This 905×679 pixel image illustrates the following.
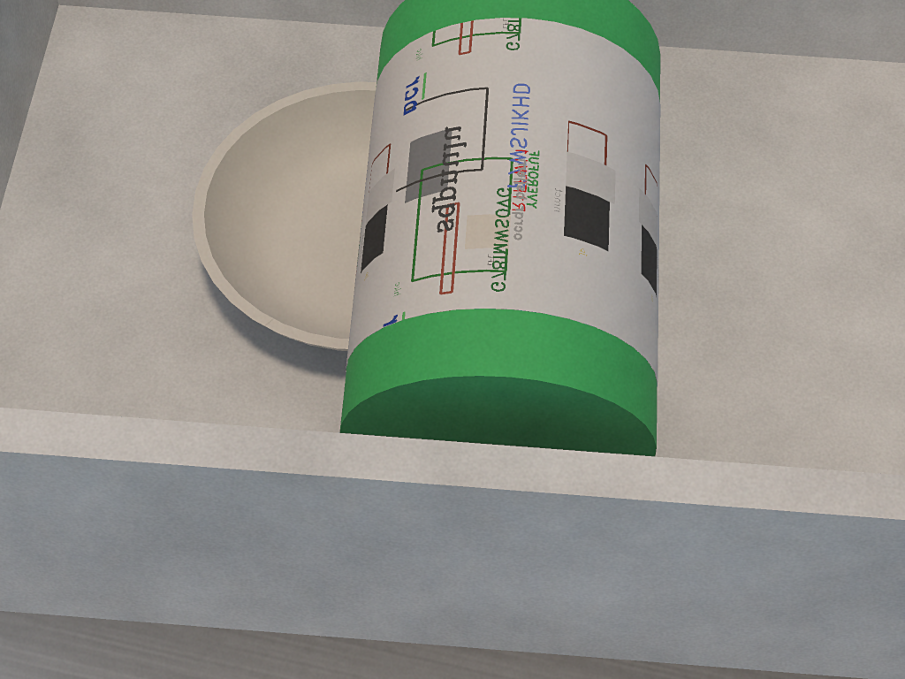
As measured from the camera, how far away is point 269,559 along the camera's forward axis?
1.179 ft

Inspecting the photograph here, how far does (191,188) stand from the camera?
0.459 meters

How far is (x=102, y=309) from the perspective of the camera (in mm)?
436

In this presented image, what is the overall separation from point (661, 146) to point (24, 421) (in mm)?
209

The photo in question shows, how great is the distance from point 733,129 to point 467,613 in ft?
0.567

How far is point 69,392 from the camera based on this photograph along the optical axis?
0.422 metres

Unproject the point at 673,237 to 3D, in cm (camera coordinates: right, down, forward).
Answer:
(5.9, -2.7, 45.3)

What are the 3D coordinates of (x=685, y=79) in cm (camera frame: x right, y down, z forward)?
(6.7, -7.4, 48.5)

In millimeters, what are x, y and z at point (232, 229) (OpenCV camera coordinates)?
(-57, -28, 438)

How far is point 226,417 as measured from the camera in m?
0.419

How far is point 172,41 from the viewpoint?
1.606 feet

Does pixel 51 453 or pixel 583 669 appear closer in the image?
pixel 51 453

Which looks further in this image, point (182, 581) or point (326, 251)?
point (326, 251)

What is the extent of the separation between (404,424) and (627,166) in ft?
0.243

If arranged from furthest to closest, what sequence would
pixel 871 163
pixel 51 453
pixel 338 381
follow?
pixel 871 163, pixel 338 381, pixel 51 453

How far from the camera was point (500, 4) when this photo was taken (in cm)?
37.4

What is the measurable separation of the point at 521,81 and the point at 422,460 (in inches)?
3.47

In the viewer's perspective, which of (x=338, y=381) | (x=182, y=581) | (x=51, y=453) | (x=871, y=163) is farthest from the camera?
(x=871, y=163)

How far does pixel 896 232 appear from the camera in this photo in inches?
17.93

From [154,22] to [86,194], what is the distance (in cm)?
6.5

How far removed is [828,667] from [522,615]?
0.235 feet

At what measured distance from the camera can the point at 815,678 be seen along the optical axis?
38.7 centimetres
